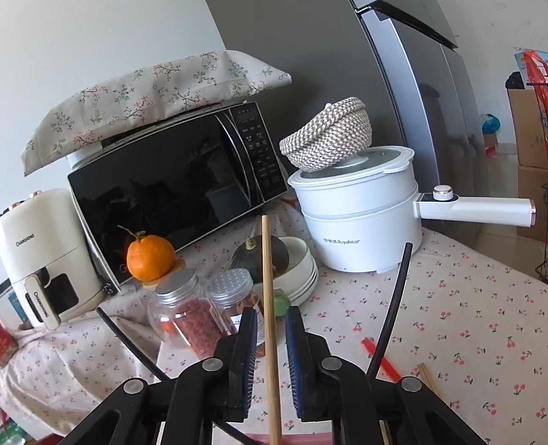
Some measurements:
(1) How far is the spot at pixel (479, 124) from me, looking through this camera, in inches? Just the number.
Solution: 33.7
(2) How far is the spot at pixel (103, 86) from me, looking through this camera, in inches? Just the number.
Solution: 14.5
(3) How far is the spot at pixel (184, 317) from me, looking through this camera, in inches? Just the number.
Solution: 11.4
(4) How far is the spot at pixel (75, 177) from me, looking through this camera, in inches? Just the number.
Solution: 14.6
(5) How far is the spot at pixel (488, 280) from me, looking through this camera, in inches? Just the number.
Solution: 11.2
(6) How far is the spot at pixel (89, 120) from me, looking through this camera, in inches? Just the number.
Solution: 14.0
